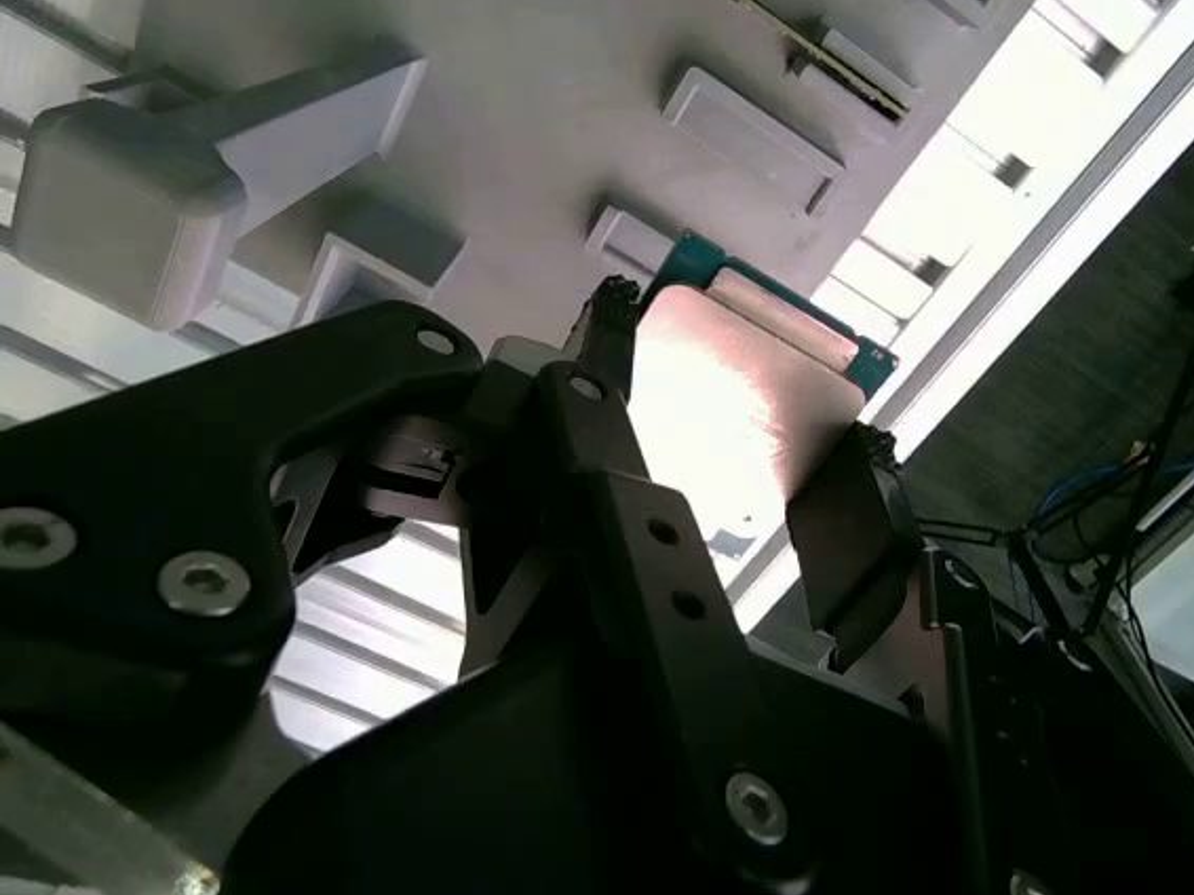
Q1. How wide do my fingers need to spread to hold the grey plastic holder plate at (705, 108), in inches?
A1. Probably around 0.6in.

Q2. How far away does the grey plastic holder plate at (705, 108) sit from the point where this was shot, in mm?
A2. About 243mm.

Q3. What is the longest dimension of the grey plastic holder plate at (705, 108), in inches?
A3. About 2.2in.

